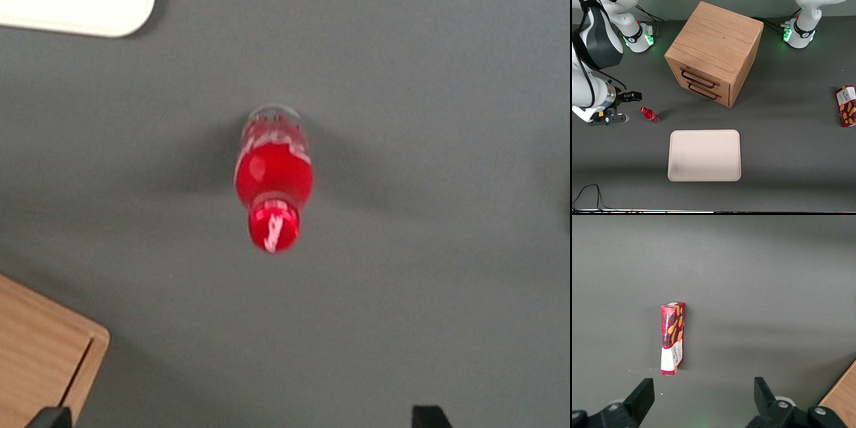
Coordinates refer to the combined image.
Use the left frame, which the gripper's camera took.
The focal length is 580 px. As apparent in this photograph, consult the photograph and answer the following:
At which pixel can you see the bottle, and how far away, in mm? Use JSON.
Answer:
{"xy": [275, 174], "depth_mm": 345}

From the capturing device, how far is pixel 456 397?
1.949 ft

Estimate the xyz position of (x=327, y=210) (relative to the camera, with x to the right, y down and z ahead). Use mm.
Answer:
(36, -3, 502)

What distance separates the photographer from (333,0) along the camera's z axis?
1.417 feet

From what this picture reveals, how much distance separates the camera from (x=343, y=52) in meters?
0.448

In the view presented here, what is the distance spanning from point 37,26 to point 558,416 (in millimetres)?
624

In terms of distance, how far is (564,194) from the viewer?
1.659 ft

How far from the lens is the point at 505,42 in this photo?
17.72 inches

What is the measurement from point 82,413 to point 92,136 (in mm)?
298

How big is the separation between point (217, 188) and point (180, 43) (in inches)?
4.80

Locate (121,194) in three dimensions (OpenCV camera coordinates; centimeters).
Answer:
(-14.0, -1.7, 48.8)

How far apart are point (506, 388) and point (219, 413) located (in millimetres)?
298

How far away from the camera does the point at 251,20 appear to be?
0.435 meters

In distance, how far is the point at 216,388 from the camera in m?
0.576

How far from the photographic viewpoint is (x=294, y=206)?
315mm

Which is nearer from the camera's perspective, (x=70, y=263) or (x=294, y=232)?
(x=294, y=232)

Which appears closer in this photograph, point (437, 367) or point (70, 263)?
point (70, 263)

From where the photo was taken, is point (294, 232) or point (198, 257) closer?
point (294, 232)
